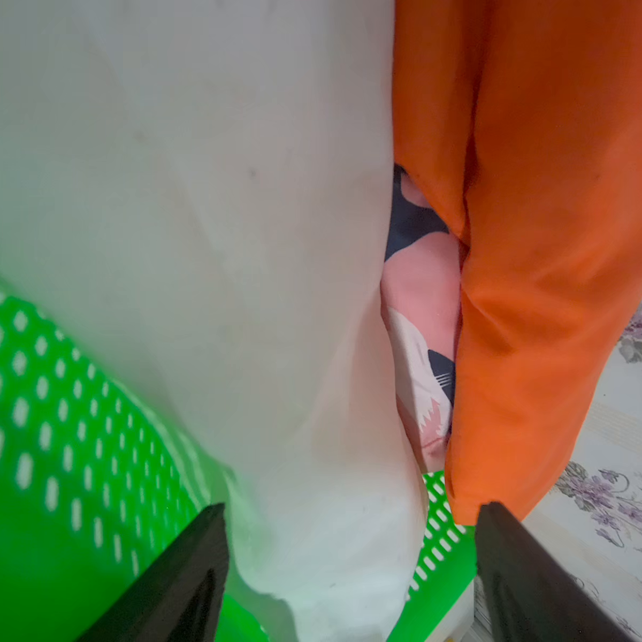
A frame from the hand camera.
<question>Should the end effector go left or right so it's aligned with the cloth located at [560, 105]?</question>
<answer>The cloth located at [560, 105]? right.</answer>
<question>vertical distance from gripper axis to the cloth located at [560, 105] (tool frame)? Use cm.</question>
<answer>About 9.2 cm up.</answer>
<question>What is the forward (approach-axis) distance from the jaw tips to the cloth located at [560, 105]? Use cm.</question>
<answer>5.3 cm in the pointing direction.</answer>
